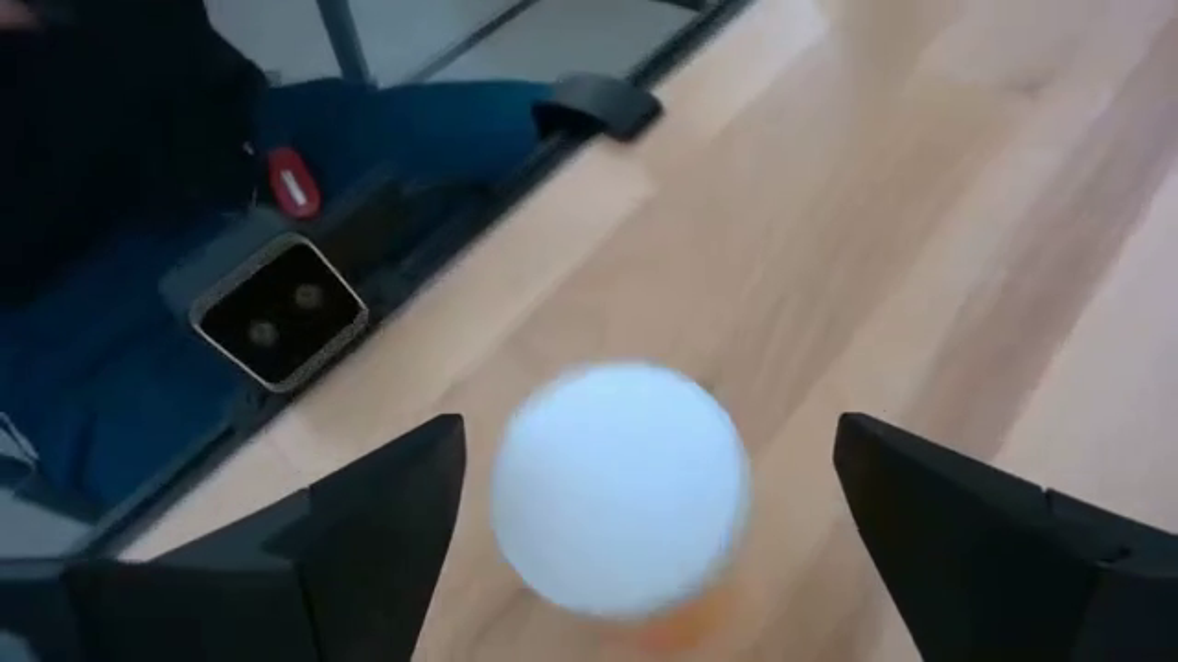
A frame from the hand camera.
Q: Edge to edge, how wide is the white cap at column 619, row 482 in centimetres?
A: The white cap at column 619, row 482: about 4.4cm.
Q: Distance of the white cap at column 619, row 482 from the lens in centimetres?
A: It's 10.0cm away.
